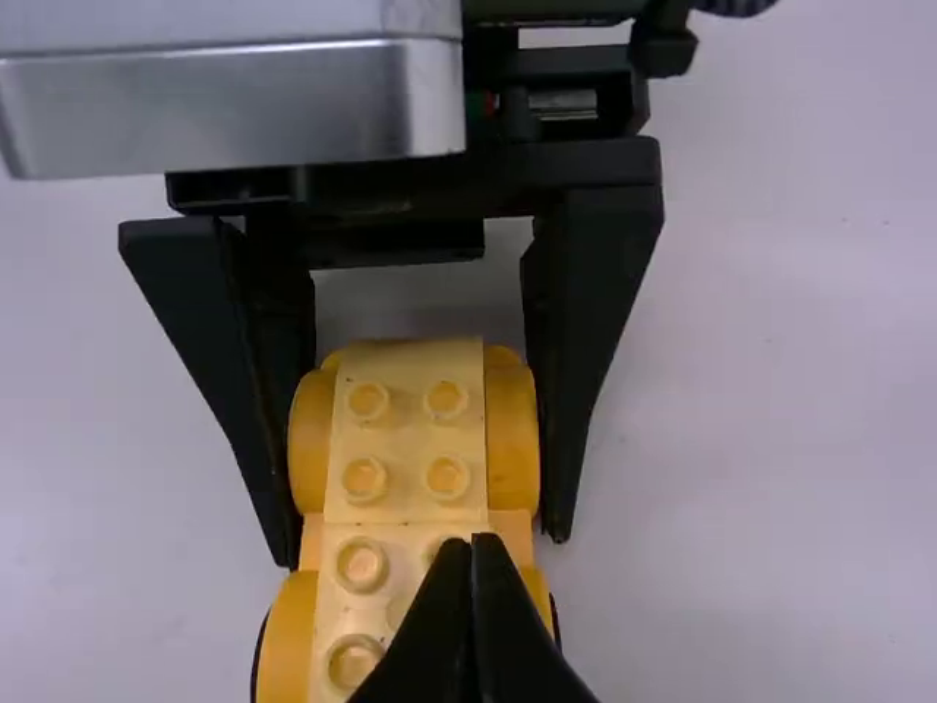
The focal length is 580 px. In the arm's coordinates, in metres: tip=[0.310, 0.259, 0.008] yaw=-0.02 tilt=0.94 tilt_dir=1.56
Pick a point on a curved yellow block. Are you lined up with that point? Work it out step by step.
Curved yellow block: pixel (284, 670)
Going straight down, the gripper lands at: (476, 597)
Offset right in the picture ≈ -0.034 m
Offset up in the picture ≈ -0.015 m
Picture right, in the arm's axes = (cos(yaw), sin(yaw)) = (cos(-0.02), sin(-0.02)) = (1.000, -0.020)
Picture up, in the arm's axes = (-sin(yaw), cos(yaw)) = (0.020, 1.000)
Move = offset right · picture right + offset up · picture up = -0.034 · (1.000, -0.020) + (-0.015) · (0.020, 1.000) = (-0.034, -0.014) m
Goal = tip + move = (0.310, 0.259) + (-0.034, -0.014) = (0.276, 0.245) m
Length of the move = √((-0.034)² + (-0.014)²) = 0.037 m
Lined up (within 0.02 m)? 0.037 ≥ 0.02, so no
